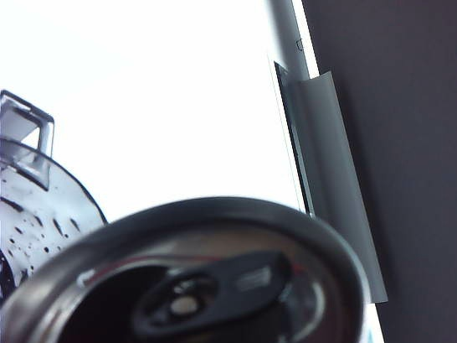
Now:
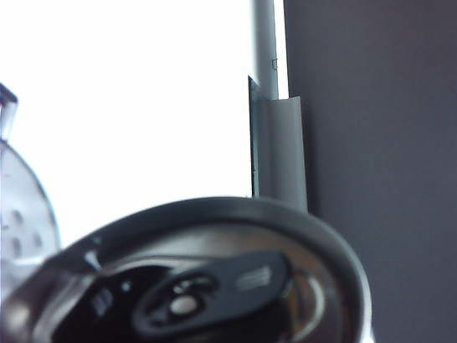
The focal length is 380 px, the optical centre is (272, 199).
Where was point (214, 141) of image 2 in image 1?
[252, 132]
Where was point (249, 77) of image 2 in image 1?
[275, 63]
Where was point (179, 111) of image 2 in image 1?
[212, 109]
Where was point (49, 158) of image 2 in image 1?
[101, 175]
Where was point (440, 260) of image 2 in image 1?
out of view
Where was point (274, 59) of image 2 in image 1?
[299, 39]
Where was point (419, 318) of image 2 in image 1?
out of view
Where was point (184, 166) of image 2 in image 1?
[227, 161]
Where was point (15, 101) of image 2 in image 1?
[51, 121]
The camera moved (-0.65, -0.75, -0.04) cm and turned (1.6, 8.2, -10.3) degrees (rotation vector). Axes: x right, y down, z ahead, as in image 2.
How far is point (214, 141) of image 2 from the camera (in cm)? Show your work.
Match in image 1: (252, 132)
Lens distortion: small
Corrected for the turn = (252, 132) rotated by (-1.6, -8.2, 10.3) degrees = (209, 134)
Shift in y = 134 − 141 = -7 px, too small to triangulate
Depth ≈ 43.9 cm
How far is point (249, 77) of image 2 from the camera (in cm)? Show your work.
Match in image 1: (275, 63)
Lens distortion: small
Corrected for the turn = (275, 63) rotated by (-1.6, -8.2, 10.3) degrees = (244, 72)
Shift in x = 244 − 249 = -5 px, too small to triangulate
Depth ≈ 56.7 cm
